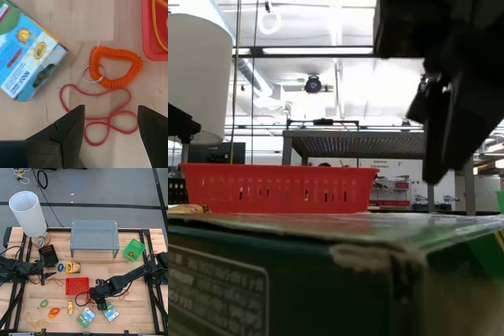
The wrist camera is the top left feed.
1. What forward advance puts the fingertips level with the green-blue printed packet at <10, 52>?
0.055 m
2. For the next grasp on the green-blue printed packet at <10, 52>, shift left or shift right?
left
